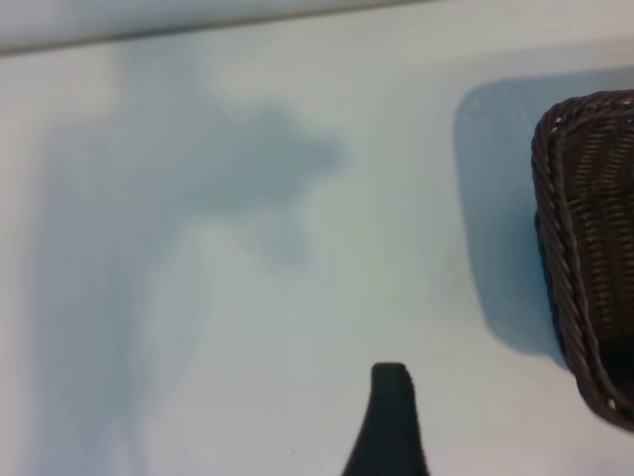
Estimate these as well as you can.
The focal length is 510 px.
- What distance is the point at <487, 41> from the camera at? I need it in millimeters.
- Estimated at 405 mm.
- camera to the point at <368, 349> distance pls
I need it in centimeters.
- The point at <368, 349> sits about 34.4 cm away.
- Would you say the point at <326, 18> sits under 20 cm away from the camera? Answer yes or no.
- no
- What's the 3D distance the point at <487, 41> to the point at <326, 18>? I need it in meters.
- Estimated: 0.128 m.
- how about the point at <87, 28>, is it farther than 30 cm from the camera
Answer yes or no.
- yes
